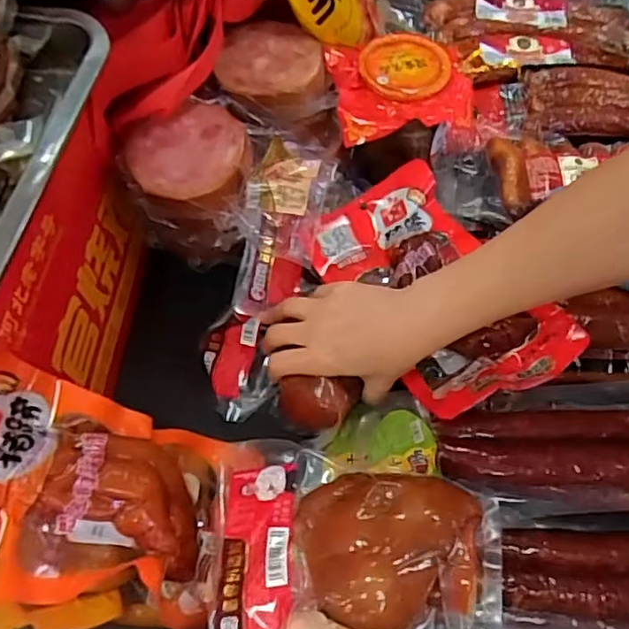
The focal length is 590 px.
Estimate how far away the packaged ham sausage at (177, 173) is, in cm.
50.6
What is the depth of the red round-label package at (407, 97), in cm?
52.4
